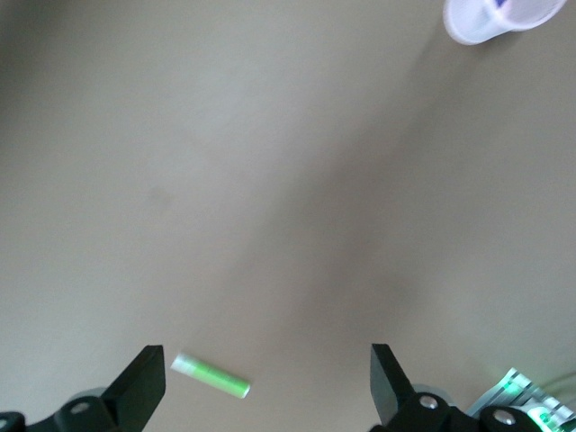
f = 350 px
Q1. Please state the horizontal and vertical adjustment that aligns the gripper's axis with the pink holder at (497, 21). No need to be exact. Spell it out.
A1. right: twenty-four centimetres, then up: twenty-six centimetres

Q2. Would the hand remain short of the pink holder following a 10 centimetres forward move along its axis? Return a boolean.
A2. true

